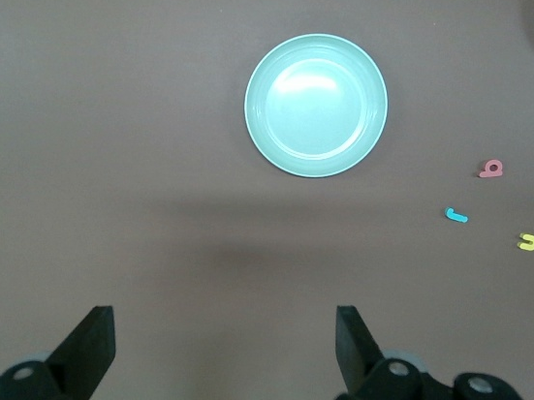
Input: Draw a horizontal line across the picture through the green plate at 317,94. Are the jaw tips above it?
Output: no
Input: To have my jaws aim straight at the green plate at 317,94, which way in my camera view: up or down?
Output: up
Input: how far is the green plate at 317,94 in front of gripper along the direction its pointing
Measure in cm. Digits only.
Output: 38.5
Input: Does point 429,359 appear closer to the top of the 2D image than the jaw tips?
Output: no
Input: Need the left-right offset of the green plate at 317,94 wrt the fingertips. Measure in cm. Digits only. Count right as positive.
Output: 10.5
